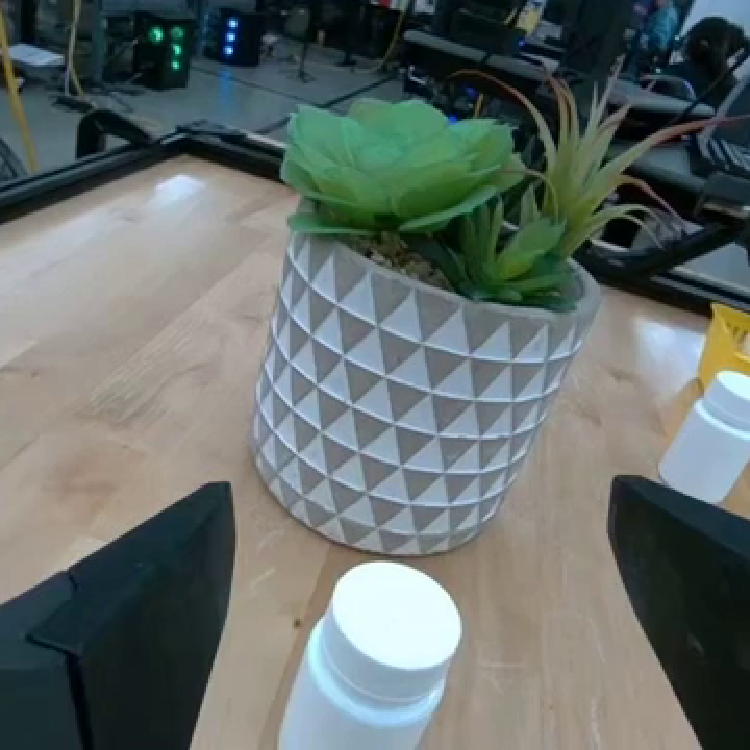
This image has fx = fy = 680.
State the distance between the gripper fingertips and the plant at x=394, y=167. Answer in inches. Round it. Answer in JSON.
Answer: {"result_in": 6}
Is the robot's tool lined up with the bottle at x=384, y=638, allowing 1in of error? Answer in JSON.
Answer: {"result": false}
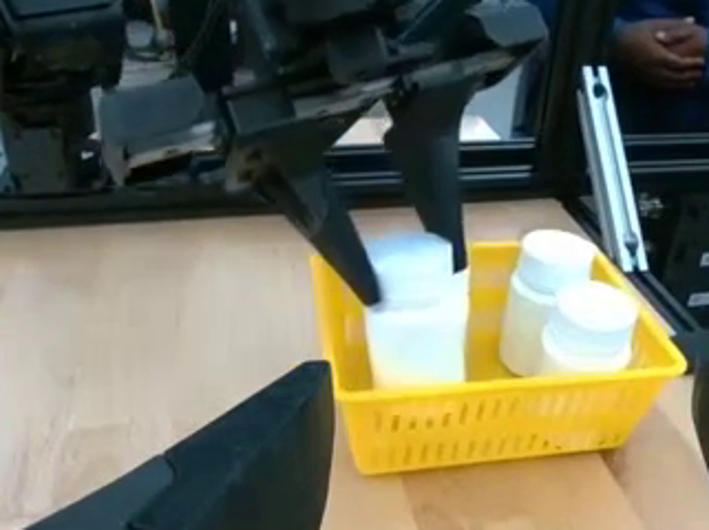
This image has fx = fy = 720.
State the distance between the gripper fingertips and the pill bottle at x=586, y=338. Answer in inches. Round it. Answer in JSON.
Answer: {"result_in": 8}
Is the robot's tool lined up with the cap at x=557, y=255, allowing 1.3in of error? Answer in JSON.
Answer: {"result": false}
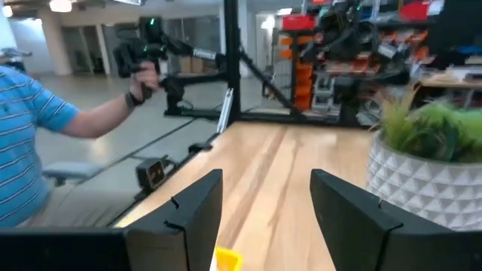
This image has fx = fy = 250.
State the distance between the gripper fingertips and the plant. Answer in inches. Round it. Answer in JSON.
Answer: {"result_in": 10}
